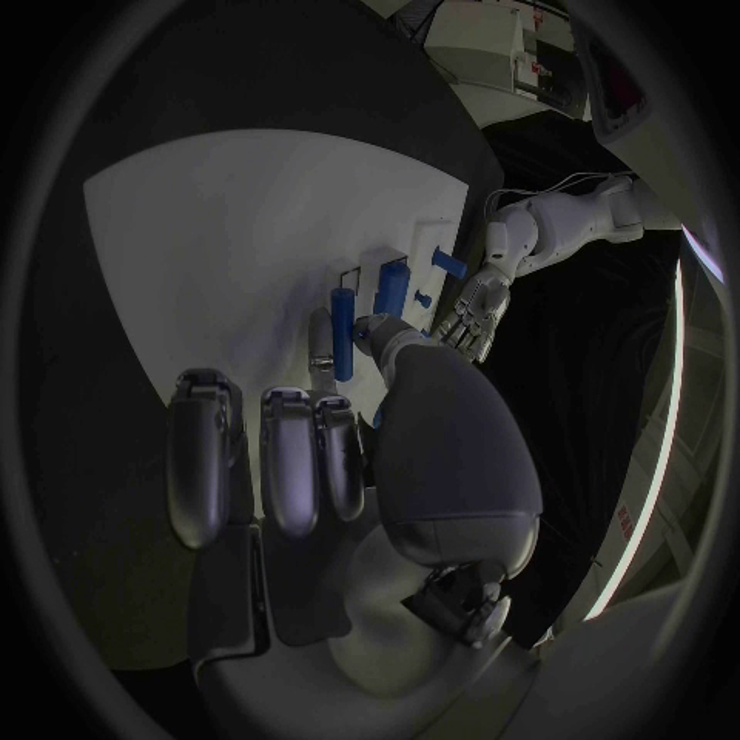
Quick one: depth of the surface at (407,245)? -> 19.6cm
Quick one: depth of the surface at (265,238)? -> 9.1cm
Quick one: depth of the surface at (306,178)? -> 9.1cm
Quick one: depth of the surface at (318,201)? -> 10.4cm
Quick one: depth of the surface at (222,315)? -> 8.9cm
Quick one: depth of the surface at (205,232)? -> 6.6cm
